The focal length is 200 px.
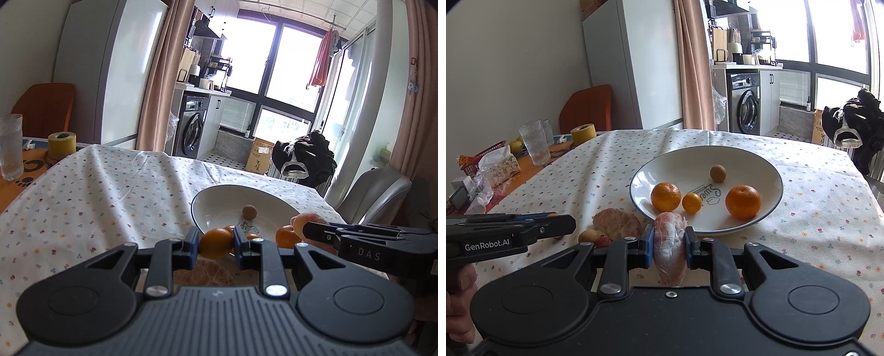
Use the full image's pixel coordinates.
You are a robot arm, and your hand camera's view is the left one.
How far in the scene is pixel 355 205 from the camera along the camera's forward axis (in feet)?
3.532

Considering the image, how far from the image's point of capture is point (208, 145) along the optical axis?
2.669 metres

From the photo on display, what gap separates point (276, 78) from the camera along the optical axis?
2.465 metres

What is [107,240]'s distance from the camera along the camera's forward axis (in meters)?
0.239

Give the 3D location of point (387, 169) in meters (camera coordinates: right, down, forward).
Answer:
(1.062, -0.083, 0.931)

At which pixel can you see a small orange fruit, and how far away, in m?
(215,242), 0.127 m

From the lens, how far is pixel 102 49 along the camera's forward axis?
2.308 ft

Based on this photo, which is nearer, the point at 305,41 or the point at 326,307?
the point at 326,307

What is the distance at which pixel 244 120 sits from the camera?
9.372ft

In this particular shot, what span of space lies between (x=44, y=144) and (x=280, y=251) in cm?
65.2

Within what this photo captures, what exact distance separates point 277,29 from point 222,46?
2.796ft

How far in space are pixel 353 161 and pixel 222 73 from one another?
2172 millimetres

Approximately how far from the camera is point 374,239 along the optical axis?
12.1 centimetres

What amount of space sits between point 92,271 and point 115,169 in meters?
0.399

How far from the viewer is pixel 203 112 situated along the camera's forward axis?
2.055 m

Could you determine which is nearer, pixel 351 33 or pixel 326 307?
pixel 326 307

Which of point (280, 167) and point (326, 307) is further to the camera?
point (280, 167)

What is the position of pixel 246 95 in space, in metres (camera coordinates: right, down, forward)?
(0.413, -1.239, 2.689)
